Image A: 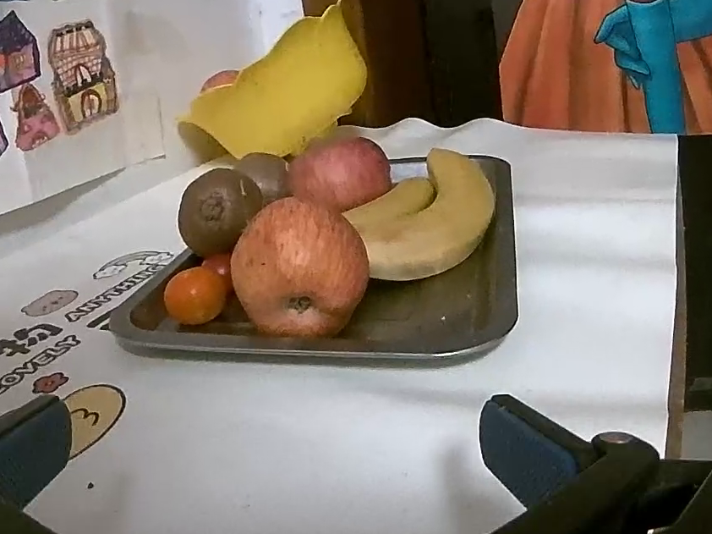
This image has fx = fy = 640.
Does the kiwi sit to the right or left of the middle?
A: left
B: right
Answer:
A
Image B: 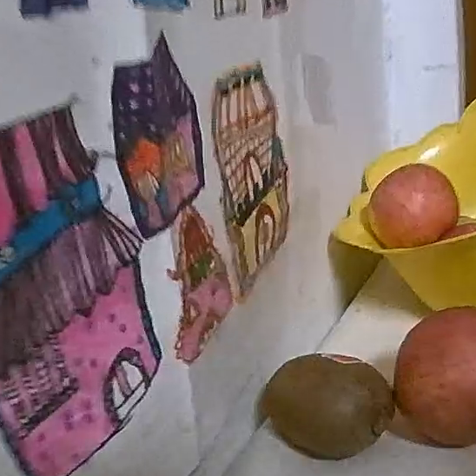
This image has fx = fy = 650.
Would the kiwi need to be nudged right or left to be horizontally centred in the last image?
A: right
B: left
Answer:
B
